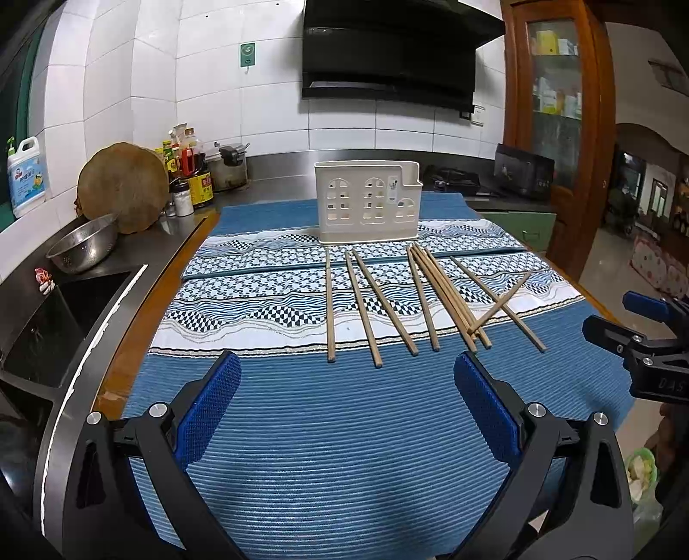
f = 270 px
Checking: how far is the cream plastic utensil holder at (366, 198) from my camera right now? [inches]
17.5 inches.
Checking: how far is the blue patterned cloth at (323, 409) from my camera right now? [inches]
8.5 inches.
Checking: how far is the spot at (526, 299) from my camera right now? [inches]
13.4 inches.
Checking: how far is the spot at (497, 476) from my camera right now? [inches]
5.7 inches.
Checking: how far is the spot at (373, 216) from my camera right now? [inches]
18.3 inches.
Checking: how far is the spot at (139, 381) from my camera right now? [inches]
8.4 inches.
